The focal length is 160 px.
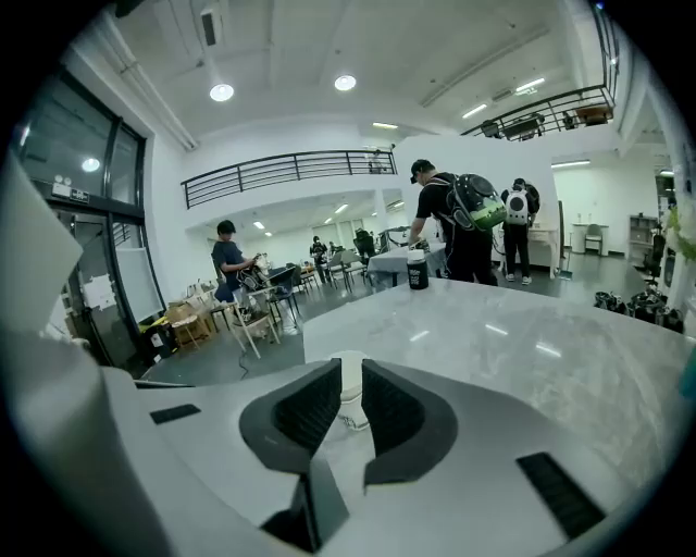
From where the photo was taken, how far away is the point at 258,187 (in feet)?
11.319

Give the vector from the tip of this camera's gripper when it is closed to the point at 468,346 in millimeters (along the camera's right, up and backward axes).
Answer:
(249, -84, -182)

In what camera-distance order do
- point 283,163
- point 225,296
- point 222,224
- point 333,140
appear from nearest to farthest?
point 222,224, point 225,296, point 283,163, point 333,140

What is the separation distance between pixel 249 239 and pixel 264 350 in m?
5.443

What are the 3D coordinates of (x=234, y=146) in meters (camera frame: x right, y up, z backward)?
(-3.178, 3.641, -3.117)

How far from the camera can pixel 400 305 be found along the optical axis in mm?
557

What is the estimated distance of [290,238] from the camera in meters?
6.211

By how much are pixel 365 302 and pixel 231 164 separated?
16.905 feet

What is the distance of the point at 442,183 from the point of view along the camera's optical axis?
1047 millimetres

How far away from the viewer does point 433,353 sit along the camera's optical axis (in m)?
0.304

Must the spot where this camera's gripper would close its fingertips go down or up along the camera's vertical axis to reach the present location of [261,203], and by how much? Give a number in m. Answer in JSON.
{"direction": "up", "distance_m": 1.957}

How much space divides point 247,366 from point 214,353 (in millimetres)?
851

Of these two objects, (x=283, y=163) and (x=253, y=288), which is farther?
(x=283, y=163)

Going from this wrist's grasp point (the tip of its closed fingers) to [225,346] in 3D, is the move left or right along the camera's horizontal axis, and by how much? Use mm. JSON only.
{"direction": "left", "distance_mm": 1828}

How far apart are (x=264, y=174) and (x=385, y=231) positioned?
3481 millimetres

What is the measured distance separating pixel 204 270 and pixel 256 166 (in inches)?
124.23

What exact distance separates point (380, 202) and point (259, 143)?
3.860m

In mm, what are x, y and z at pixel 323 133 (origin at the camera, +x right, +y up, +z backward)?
(-858, 4445, -3921)

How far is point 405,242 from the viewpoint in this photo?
12.619 feet

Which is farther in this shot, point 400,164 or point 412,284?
point 400,164

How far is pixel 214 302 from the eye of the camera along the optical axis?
3028 millimetres

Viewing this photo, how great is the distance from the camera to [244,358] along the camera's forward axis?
162.0 centimetres

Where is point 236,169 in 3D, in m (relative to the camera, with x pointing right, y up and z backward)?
(-2.973, 2.881, -3.227)

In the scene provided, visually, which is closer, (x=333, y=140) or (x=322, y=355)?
(x=322, y=355)

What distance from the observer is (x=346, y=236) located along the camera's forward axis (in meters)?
6.433

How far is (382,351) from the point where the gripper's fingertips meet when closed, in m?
0.274

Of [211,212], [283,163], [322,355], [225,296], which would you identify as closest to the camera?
[322,355]
